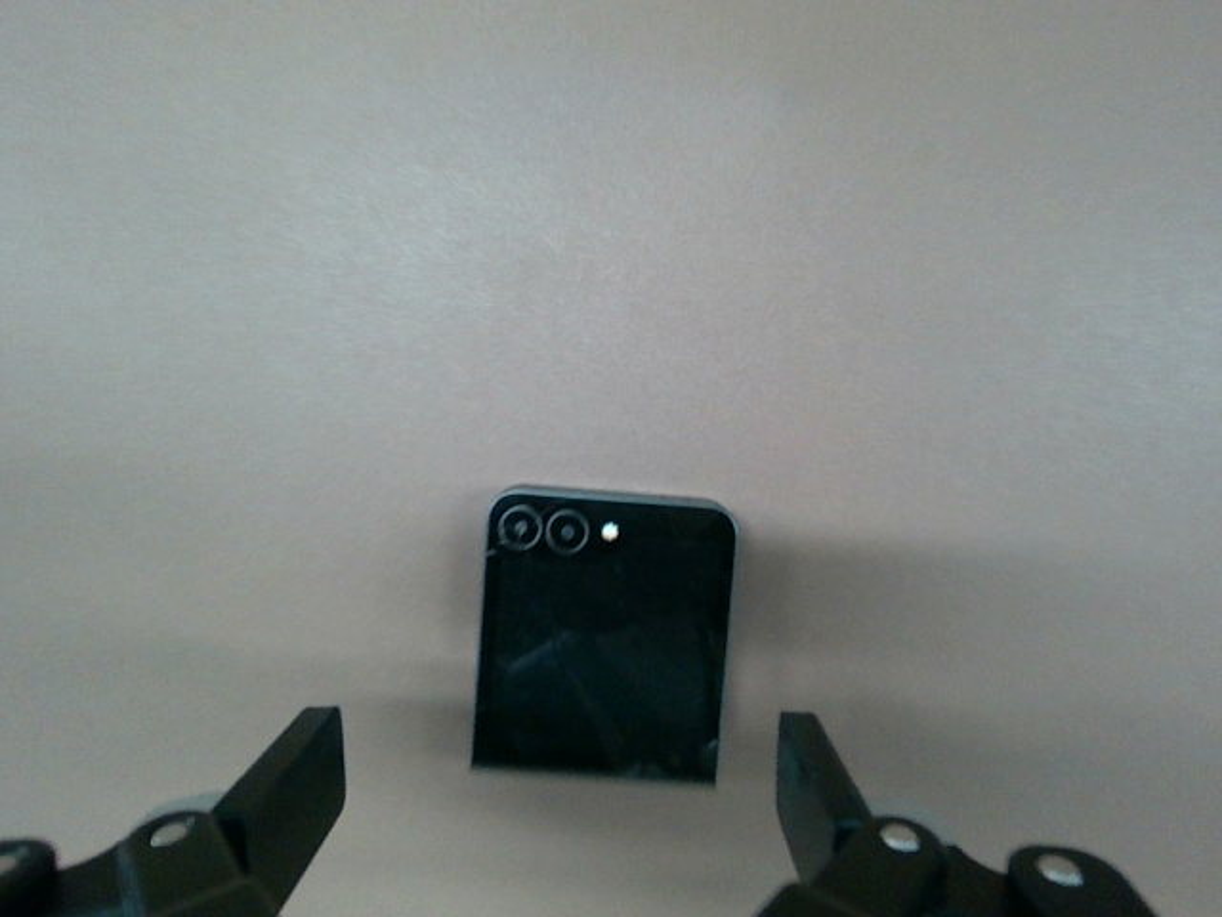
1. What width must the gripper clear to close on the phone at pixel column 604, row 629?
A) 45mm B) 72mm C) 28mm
B)
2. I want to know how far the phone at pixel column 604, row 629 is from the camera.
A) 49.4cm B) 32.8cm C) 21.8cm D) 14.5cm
C)
